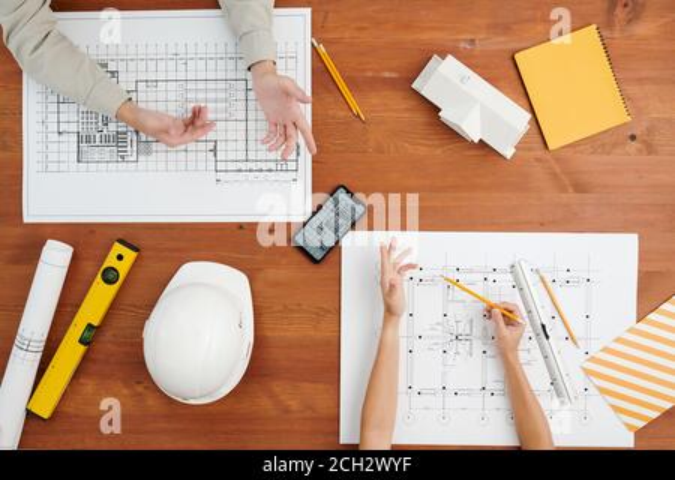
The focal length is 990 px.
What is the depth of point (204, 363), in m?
1.870
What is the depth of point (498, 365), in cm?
202.0
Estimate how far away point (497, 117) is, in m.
1.953
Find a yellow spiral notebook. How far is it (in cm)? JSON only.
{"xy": [572, 87], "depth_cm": 198.4}
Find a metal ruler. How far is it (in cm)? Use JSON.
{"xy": [543, 333], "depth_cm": 197.4}
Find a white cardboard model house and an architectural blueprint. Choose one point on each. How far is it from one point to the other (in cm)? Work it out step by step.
White cardboard model house: at (473, 105), depth ≈ 195.0 cm
Architectural blueprint: at (467, 336), depth ≈ 202.5 cm
Offset across the image ≈ 46.3 cm
Depth offset = 202.5 - 195.0 = 7.5 cm
Total distance = √(offset across the image² + depth offset²) = √(46.3² + 7.5²) = 46.9 cm
